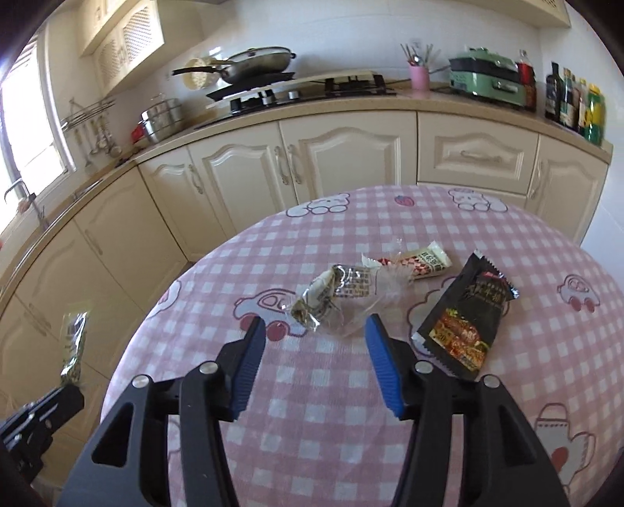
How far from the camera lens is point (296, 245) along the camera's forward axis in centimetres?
24.3

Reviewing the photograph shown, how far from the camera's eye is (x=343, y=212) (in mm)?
269

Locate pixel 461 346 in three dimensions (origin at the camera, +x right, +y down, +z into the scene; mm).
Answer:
(95, 55, 127)

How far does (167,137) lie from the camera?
1108 mm

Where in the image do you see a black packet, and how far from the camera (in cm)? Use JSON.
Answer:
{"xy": [468, 316], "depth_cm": 13.7}

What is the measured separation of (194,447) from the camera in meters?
0.040

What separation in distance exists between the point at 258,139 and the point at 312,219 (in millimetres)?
590

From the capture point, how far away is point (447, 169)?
0.604 meters

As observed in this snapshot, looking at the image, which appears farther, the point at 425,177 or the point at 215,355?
the point at 425,177

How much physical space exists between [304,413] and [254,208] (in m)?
0.891

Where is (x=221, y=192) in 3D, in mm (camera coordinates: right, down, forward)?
(-382, -282, 910)

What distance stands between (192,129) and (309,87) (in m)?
0.561

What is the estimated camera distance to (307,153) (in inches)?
27.78

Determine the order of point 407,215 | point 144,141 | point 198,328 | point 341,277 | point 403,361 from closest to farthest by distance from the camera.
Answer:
point 403,361 → point 341,277 → point 198,328 → point 407,215 → point 144,141

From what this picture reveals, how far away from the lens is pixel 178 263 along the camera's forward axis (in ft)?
4.186

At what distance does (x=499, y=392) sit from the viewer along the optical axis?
54 mm

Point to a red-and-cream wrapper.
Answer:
(413,263)

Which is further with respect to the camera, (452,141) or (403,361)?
(452,141)

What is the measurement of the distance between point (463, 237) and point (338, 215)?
0.455 ft
